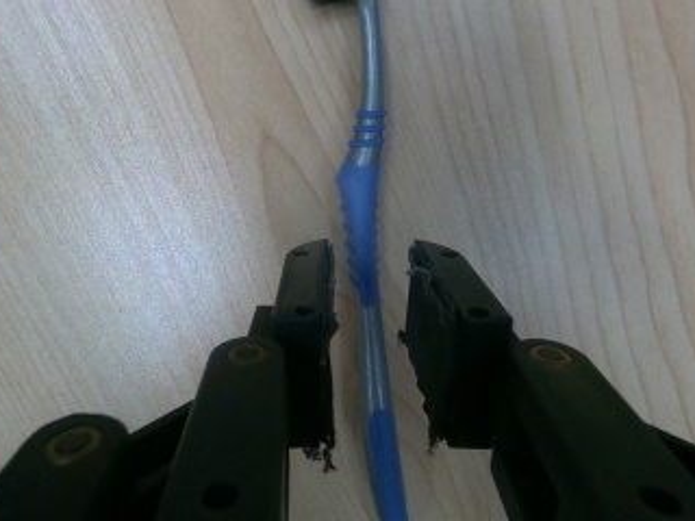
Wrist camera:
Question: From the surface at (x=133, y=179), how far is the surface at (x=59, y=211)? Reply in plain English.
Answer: Straight line: 2.1 centimetres.

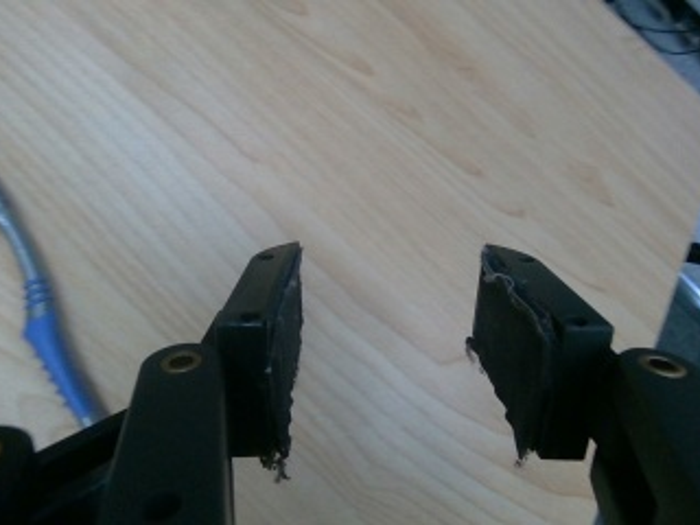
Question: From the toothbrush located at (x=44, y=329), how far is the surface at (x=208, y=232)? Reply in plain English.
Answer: Straight line: 6.9 centimetres.

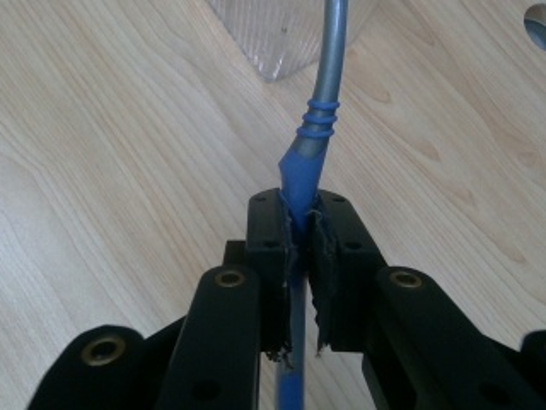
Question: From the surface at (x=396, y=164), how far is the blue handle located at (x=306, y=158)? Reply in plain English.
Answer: Straight line: 16.6 centimetres.

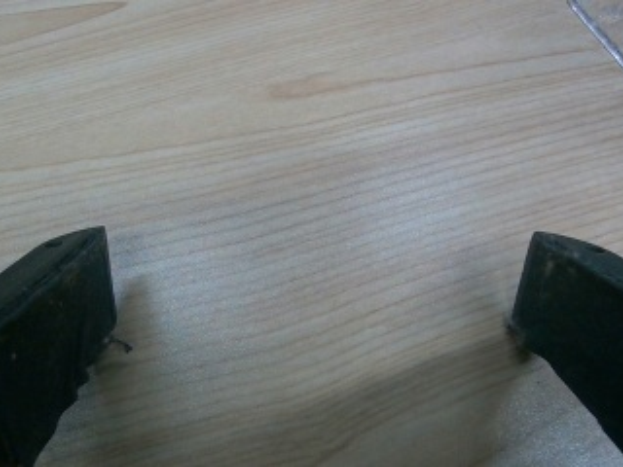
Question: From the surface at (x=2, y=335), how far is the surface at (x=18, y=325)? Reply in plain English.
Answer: Straight line: 0.3 centimetres.

